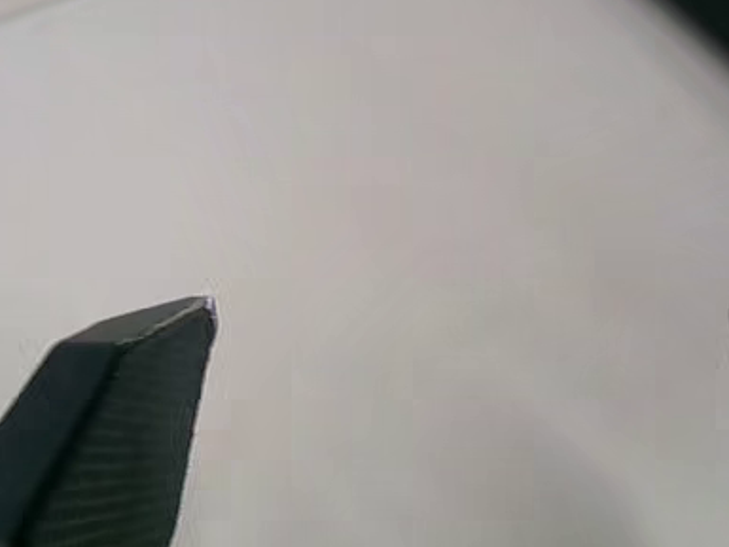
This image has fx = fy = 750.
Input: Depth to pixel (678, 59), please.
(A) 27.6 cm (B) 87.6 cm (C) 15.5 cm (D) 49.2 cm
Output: (A)
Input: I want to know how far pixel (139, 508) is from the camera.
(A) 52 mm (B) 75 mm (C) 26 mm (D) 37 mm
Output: (B)
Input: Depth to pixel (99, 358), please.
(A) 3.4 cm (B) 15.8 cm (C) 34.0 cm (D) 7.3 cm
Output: (D)
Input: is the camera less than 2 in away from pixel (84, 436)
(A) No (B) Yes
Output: (A)
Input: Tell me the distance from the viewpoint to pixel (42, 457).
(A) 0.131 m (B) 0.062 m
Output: (B)
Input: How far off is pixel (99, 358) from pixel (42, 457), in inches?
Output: 0.5 in.
